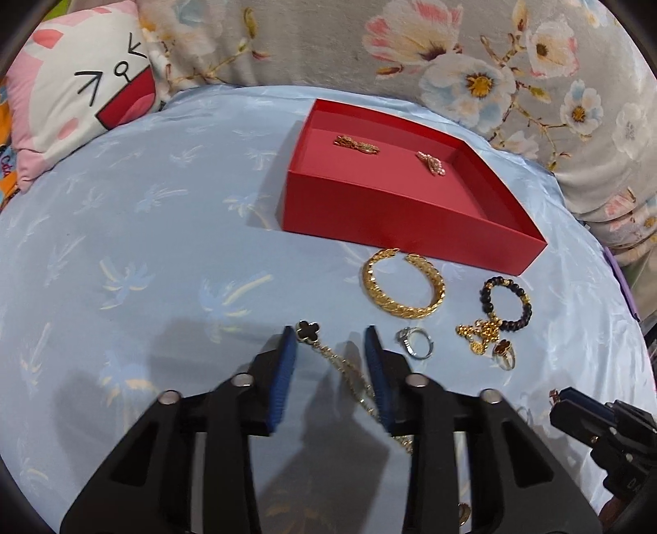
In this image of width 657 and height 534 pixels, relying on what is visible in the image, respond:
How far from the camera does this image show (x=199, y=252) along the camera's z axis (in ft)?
0.499

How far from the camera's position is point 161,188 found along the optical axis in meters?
0.188

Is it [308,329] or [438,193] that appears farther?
[438,193]

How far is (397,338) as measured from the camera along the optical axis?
14.1 centimetres

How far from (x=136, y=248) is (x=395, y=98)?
0.531 m

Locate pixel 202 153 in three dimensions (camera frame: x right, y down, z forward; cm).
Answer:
(-14.3, -12.8, 24.0)

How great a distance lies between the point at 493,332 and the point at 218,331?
18.4 cm

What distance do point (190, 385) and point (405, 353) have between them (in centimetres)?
11.8

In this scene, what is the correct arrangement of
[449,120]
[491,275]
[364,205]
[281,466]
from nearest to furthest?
[281,466]
[364,205]
[491,275]
[449,120]

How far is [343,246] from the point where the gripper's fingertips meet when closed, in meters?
0.072

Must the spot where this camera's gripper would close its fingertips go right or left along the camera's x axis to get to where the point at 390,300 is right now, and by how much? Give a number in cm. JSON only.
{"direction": "right", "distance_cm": 3.8}

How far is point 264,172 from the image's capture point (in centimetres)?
23.1

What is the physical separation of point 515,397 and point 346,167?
0.888ft

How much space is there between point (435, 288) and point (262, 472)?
15.9cm

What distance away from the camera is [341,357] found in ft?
0.416

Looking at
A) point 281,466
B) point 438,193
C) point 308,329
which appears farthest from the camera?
point 438,193

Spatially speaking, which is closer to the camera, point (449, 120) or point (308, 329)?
point (308, 329)

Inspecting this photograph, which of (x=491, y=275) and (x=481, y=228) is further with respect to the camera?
(x=491, y=275)

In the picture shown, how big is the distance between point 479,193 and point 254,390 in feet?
1.127

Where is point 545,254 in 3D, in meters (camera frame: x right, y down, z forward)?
(0.308, -0.017, 0.261)

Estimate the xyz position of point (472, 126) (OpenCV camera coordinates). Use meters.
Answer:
(0.338, -0.330, 0.459)

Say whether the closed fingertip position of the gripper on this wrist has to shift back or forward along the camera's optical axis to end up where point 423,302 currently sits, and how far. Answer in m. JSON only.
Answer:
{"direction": "forward", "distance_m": 0.033}

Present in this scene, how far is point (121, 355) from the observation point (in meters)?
0.095

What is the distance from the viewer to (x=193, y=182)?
20.1 centimetres

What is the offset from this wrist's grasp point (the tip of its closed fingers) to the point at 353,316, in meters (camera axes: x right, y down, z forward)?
(0.015, -0.005, 0.015)

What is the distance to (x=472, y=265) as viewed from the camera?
0.198 metres

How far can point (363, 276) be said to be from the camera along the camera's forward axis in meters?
0.166
